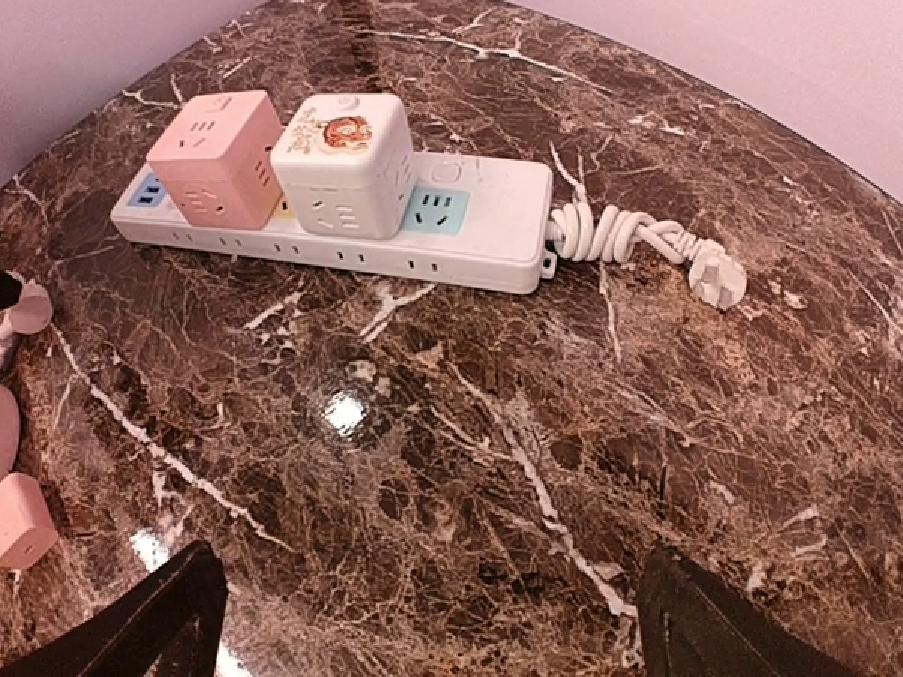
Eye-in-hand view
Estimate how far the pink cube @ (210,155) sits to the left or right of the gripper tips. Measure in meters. Left 0.115 meters.
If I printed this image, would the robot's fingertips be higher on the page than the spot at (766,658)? Yes.
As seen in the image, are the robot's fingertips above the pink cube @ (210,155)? No.
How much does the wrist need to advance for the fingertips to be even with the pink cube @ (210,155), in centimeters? 19.0 centimeters.
